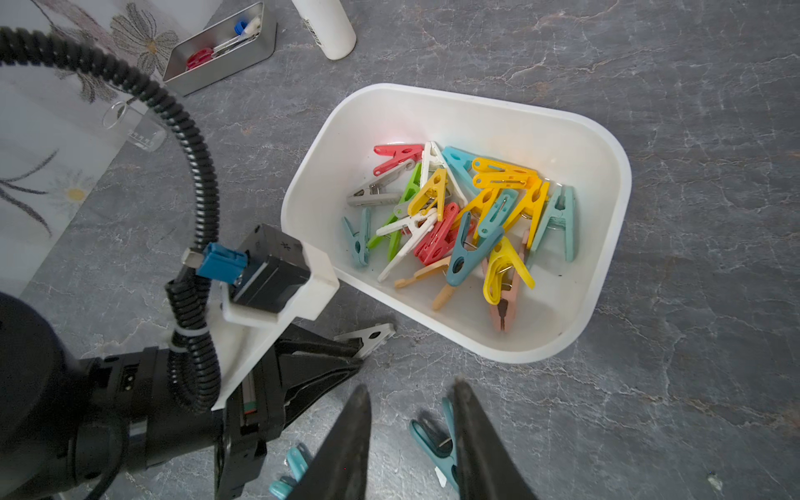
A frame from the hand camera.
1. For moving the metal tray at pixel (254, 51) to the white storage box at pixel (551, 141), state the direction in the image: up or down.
down
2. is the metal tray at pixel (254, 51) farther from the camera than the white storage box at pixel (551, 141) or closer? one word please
farther
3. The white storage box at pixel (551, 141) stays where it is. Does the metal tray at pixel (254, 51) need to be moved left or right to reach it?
right
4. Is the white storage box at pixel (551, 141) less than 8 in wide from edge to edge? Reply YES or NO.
YES
